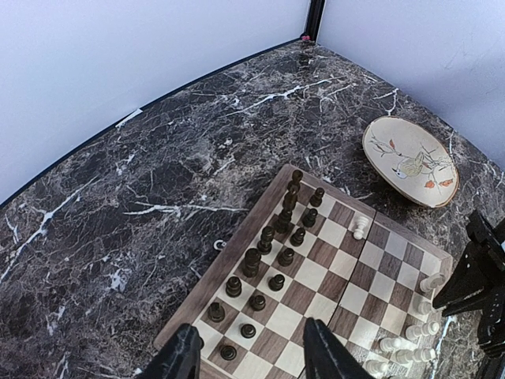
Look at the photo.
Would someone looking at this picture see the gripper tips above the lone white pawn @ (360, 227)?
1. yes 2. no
2
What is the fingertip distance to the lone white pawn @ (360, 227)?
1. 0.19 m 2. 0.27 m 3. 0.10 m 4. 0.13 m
2
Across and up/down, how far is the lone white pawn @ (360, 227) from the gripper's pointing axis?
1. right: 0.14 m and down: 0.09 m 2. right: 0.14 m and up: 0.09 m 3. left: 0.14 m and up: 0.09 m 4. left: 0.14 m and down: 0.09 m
1
